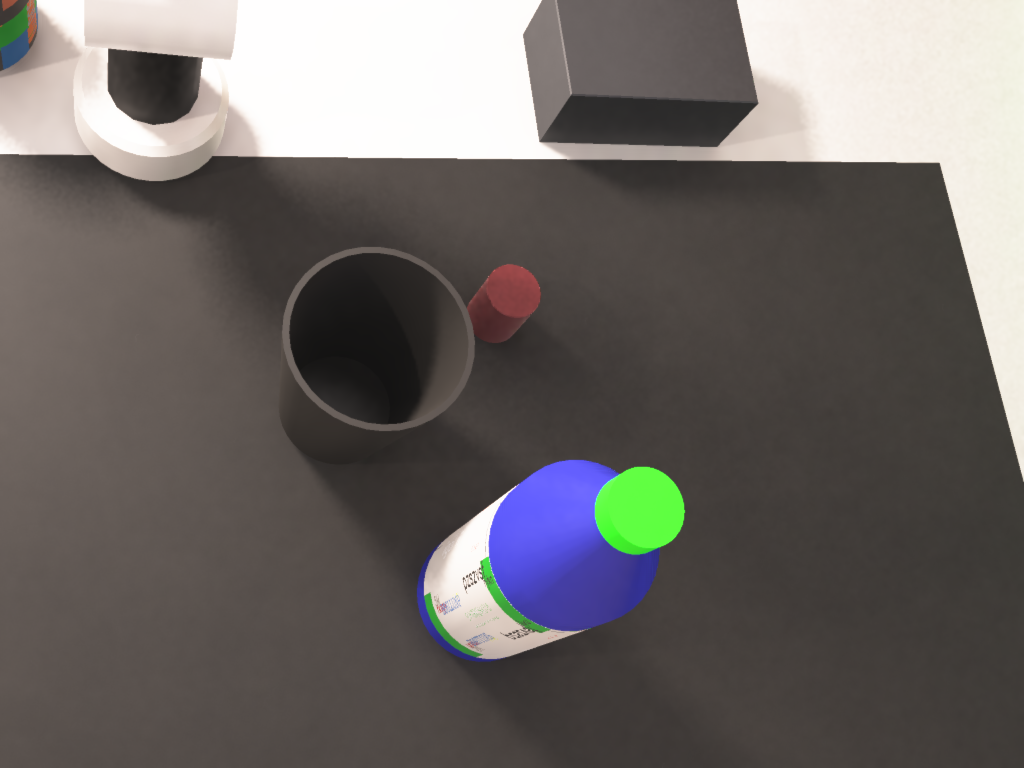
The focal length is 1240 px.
Which of these two is further from the camera: the bottle at <549, 559>, the cup at <370, 352>?
the cup
Which of these two is further from the camera: the box at <638, 71>, pixel <526, 592>?
the box at <638, 71>
Distance between the box at <638, 71> and the bottle at <549, 559> please
13.4 in
Say the depth of the cylinder at <504, 303>.
25.7 in
Is pixel <341, 14> set back farther from the camera than pixel <63, 724>?
yep
How far does pixel <31, 26> lie from the point of view of this shot?
25.2 in
13 in — is pixel <462, 162> closer than that to the camera?
nope
